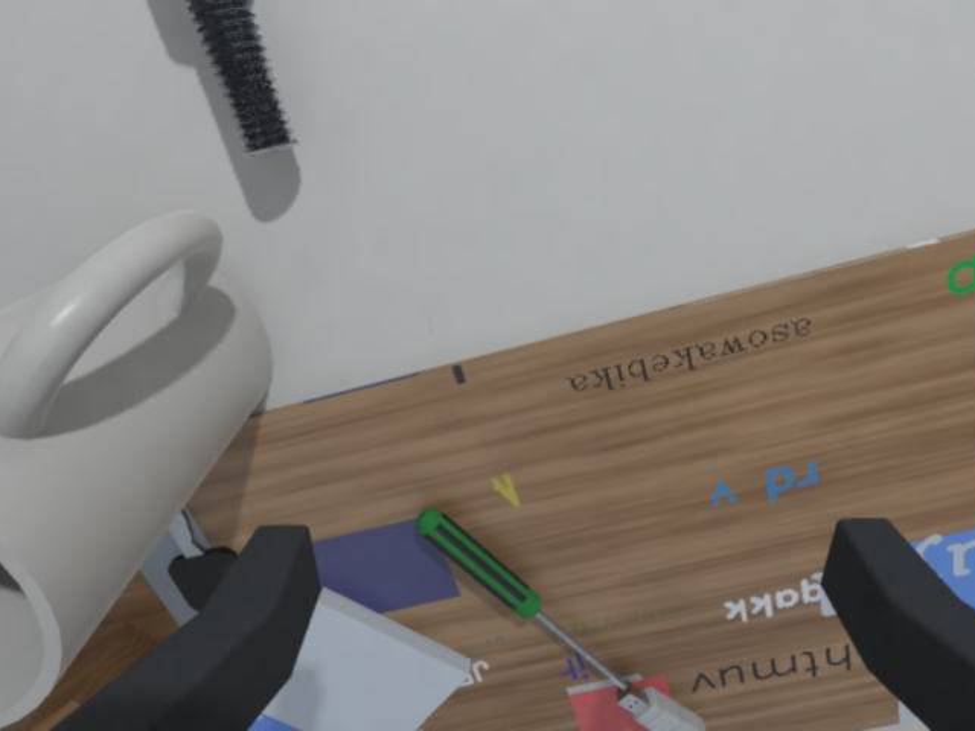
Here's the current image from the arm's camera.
- How far does the hand have to reach forward to get level with the mug at (51, 472)?
- 0.007 m
- How far does the hand have to reach forward to get level with the screwdriver at (495, 577)?
1) 0.090 m
2) 0.151 m
- 1)
- how far to the bolt at (242, 72) from gripper tips in each direction
1) left 0.079 m, down 0.078 m, forward 0.091 m
2) left 0.079 m, up 0.078 m, forward 0.091 m
3) right 0.079 m, up 0.078 m, forward 0.091 m
4) right 0.079 m, down 0.078 m, forward 0.091 m
- 2)
- Determine whether the tile at (364, 673) is within 0.4 m of the end-effector fingertips.
1) No
2) Yes
- 2)
